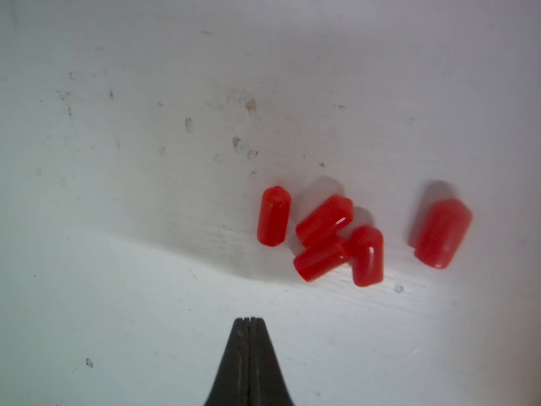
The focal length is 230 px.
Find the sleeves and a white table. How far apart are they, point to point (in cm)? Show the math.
Sleeves: at (324, 219), depth ≈ 9.0 cm
White table: at (72, 246), depth ≈ 12.9 cm
Gap across the image ≈ 13.2 cm
Depth gap = 12.9 - 9.0 = 3.9 cm
Straight-line distance = sqrt(gap across the image^2 + depth gap^2) = sqrt(13.2^2 + 3.9^2) = 13.8 cm
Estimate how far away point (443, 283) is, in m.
0.095
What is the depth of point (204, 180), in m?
0.102
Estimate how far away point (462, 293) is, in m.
0.095
